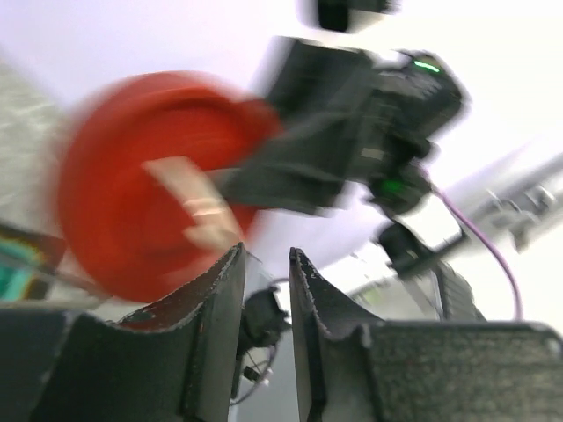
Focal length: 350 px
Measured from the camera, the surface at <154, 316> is 73mm away.
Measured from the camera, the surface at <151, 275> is 170mm away.
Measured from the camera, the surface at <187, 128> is 152mm away.
